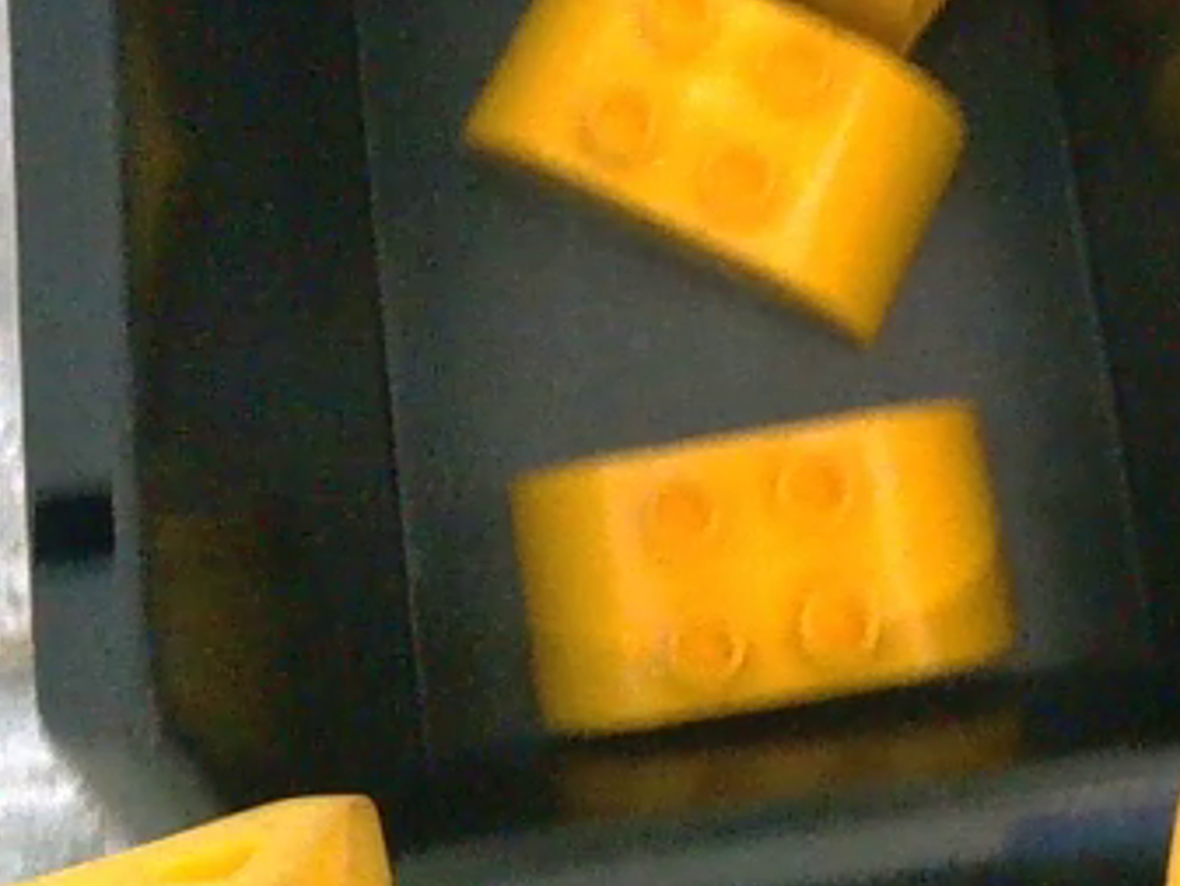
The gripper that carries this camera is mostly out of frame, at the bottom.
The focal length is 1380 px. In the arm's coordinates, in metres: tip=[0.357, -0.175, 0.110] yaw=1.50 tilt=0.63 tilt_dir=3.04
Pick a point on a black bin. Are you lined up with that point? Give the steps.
Black bin: pixel (71, 211)
Spot straight below the gripper: (762, 779)
Gap right in the picture ≈ -0.059 m
Gap up in the picture ≈ 0.051 m
Picture right, in the arm's axes = (cos(yaw), sin(yaw)) = (cos(1.50), sin(1.50)) = (0.071, 0.997)
Picture up, in the arm's axes = (-sin(yaw), cos(yaw)) = (-0.997, 0.071)
Move = gap right × picture right + gap up × picture up = -0.059 × (0.071, 0.997) + 0.051 × (-0.997, 0.071) = (-0.055, -0.055) m
Target = tip + move = (0.357, -0.175) + (-0.055, -0.055) = (0.302, -0.230) m
Distance to move = √((-0.055)² + (-0.055)²) = 0.078 m
Lined up (within 0.02 m)? 0.078 ≥ 0.02, so no
